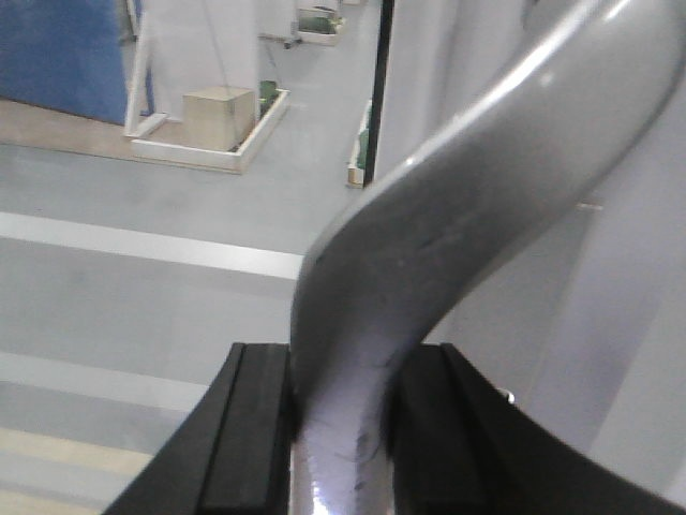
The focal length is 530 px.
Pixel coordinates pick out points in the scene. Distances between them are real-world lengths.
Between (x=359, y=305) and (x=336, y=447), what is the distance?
0.105ft

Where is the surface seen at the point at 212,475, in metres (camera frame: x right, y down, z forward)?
(-0.017, 0.031, 0.070)

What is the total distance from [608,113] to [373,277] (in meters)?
0.036

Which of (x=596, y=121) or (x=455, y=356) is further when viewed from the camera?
(x=455, y=356)

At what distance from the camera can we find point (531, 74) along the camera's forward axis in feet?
0.214

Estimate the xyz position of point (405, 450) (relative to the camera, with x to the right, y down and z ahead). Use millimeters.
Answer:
(10, 32, 82)

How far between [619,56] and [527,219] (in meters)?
0.022

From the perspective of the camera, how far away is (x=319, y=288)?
78 millimetres

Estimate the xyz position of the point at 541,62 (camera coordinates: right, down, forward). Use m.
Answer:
(0.024, -0.022, 0.065)

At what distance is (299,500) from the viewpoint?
103 mm

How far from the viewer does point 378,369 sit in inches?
3.36

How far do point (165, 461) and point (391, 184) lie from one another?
48mm

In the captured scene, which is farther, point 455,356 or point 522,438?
point 455,356

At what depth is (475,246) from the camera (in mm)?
72

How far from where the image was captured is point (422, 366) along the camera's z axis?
0.093 m

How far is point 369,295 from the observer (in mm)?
76

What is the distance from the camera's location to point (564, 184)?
0.069 m

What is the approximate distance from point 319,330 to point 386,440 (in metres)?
0.028

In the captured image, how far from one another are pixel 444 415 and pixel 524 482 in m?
0.019

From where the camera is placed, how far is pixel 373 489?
0.325 ft
